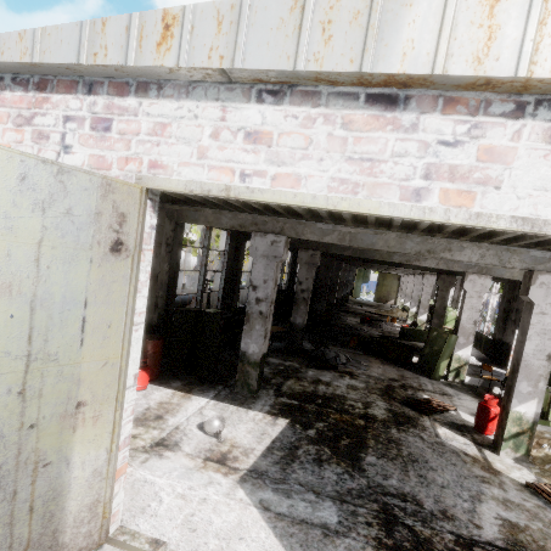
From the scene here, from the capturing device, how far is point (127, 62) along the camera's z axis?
3696 mm

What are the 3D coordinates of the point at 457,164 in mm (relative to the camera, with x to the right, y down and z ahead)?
(1469, -880, 3240)

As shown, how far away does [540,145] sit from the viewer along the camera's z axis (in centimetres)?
310

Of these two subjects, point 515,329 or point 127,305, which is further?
point 515,329

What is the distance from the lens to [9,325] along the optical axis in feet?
9.90

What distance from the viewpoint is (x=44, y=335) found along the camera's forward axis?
3251 mm

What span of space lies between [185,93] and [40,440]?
11.4ft

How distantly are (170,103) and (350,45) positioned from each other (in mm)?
1737

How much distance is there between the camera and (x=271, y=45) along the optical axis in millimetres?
3364

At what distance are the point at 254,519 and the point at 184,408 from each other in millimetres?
3575

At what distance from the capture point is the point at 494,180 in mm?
3176

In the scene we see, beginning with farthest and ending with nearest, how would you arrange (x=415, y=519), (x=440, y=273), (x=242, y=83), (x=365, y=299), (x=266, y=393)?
1. (x=365, y=299)
2. (x=440, y=273)
3. (x=266, y=393)
4. (x=415, y=519)
5. (x=242, y=83)

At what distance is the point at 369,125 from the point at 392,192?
0.60m

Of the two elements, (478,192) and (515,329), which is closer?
(478,192)

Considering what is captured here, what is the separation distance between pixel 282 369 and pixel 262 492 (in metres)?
6.67

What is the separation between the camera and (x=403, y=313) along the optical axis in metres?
35.3

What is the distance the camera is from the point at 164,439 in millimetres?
6532

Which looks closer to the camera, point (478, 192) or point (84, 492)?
point (478, 192)

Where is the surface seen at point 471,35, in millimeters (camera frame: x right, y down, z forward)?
(1425, -1733, 2999)

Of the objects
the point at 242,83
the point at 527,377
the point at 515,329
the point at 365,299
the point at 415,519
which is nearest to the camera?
the point at 242,83

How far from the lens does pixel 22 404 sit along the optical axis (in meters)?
3.17

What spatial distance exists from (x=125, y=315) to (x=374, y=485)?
16.0 ft

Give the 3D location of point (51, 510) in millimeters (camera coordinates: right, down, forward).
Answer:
(-2115, 2222, 3487)
